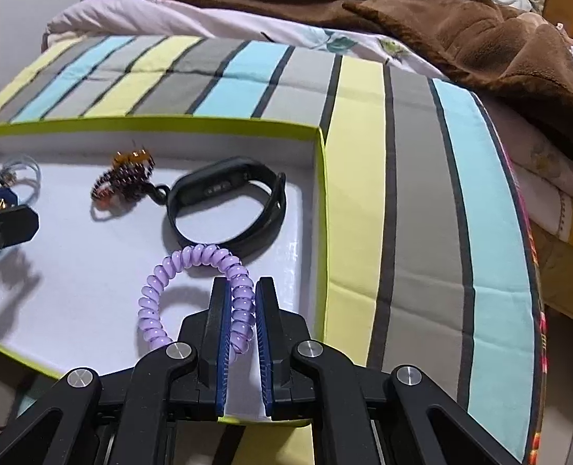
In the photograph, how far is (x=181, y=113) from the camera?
0.743 ft

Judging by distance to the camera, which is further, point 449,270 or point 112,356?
point 449,270

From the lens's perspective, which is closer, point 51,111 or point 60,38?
point 51,111

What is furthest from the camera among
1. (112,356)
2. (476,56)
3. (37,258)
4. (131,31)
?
(131,31)

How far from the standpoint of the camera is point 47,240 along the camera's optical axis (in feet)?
0.498

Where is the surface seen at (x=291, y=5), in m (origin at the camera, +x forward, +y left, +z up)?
(0.537, -0.027, 0.462)

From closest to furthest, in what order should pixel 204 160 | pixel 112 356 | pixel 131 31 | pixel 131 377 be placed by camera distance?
pixel 131 377 → pixel 112 356 → pixel 204 160 → pixel 131 31

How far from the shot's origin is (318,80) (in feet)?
0.861

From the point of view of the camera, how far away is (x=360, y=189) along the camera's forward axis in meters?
0.195

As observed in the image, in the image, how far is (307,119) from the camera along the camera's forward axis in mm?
231

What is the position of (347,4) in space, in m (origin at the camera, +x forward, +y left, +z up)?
(0.465, -0.127, 0.406)

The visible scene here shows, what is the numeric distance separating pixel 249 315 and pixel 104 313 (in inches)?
2.95

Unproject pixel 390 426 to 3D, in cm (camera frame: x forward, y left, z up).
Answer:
(6.3, -2.6, -4.6)

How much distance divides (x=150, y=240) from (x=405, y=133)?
199 mm

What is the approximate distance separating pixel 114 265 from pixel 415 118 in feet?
0.823

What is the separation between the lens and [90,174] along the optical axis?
0.183 metres

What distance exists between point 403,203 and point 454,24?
46.4cm

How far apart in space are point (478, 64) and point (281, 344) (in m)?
0.518

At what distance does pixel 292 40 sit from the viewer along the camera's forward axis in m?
0.411

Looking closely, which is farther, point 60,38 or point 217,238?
point 60,38

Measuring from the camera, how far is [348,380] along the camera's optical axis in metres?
0.068

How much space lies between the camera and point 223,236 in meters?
0.166

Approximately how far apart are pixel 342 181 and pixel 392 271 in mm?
66
